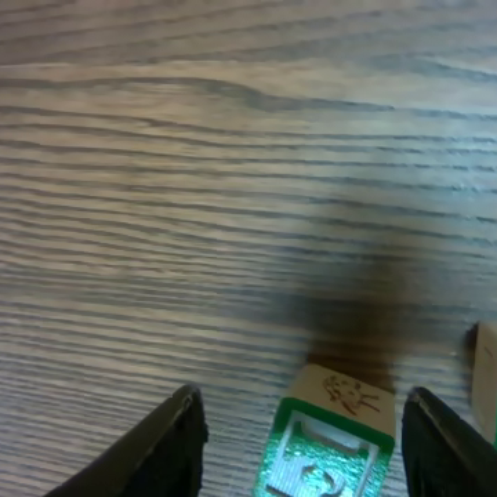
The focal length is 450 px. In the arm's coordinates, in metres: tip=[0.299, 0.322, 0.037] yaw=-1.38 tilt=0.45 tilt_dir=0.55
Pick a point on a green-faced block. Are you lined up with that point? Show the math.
Green-faced block: at (326, 449)
Spot straight below the gripper: (310, 388)
Gap right in the picture ≈ 0.005 m
Gap up in the picture ≈ -0.012 m
Picture right, in the arm's axes = (cos(yaw), sin(yaw)) = (cos(-1.38), sin(-1.38)) = (0.190, -0.982)
Picture up, in the arm's axes = (-sin(yaw), cos(yaw)) = (0.982, 0.190)
Move = gap right · picture right + gap up · picture up = 0.005 · (0.190, -0.982) + (-0.012) · (0.982, 0.190) = (-0.011, -0.007) m
Target = tip + move = (0.299, 0.322) + (-0.011, -0.007) = (0.288, 0.315) m
Length of the move = √((-0.011)² + (-0.007)²) = 0.013 m
Lined up (within 0.02 m)? 0.013 < 0.02, so yes
